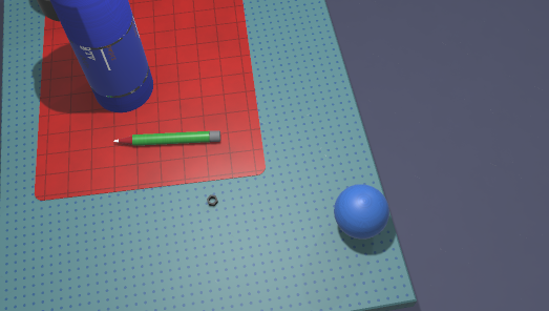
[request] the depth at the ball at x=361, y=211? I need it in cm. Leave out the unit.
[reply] 78.5
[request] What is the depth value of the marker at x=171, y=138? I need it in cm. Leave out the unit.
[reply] 88.9
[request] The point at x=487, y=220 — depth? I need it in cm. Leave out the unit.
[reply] 149.2
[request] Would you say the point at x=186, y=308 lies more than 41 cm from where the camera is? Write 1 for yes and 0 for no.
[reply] 1
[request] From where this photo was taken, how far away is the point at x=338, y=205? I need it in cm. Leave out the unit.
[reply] 80.4
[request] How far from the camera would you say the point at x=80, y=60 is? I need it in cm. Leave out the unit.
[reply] 83.1
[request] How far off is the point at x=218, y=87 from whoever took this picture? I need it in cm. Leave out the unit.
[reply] 94.3
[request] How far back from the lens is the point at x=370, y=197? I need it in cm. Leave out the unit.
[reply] 79.2
